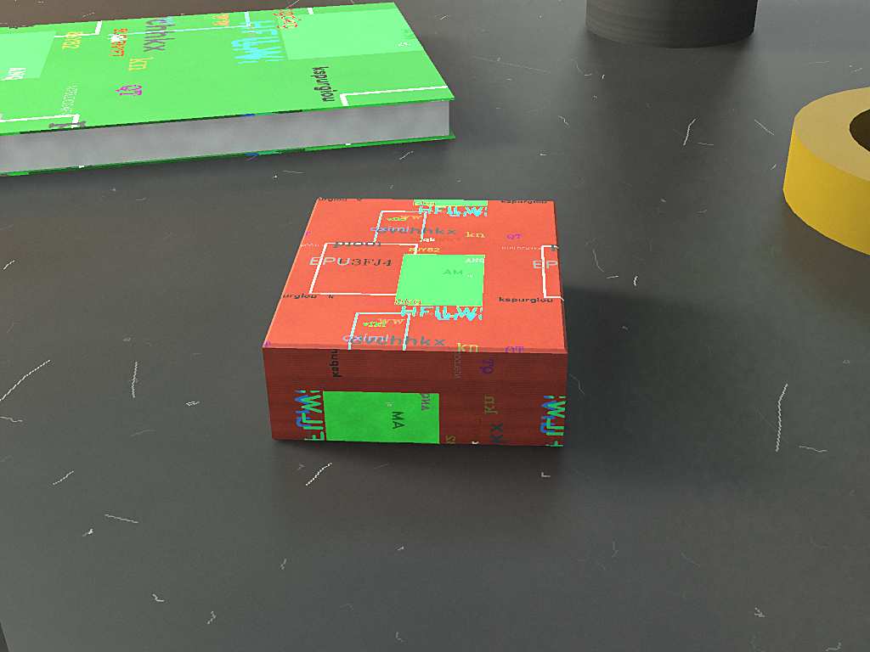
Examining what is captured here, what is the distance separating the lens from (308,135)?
0.436 metres

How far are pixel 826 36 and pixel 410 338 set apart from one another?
397 mm

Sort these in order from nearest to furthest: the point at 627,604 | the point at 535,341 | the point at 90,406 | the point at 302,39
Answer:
the point at 627,604 → the point at 535,341 → the point at 90,406 → the point at 302,39

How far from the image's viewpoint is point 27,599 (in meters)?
0.227

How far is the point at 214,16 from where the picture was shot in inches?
21.56

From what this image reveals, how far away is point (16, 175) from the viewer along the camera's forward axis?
1.379 ft

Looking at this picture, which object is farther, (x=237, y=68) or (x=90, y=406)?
(x=237, y=68)

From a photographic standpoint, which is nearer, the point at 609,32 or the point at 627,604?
the point at 627,604

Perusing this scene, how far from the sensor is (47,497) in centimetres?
25.5

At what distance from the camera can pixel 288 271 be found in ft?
1.147

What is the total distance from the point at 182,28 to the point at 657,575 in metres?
0.395

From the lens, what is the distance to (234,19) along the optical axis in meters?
0.542

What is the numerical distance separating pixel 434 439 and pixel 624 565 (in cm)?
5.9

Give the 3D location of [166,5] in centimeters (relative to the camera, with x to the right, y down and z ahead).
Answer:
(-15.4, -18.4, 63.4)

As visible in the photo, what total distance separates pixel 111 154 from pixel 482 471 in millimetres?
235

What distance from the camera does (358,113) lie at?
1.429 ft

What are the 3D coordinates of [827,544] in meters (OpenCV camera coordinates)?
(0.084, 0.047, 0.237)
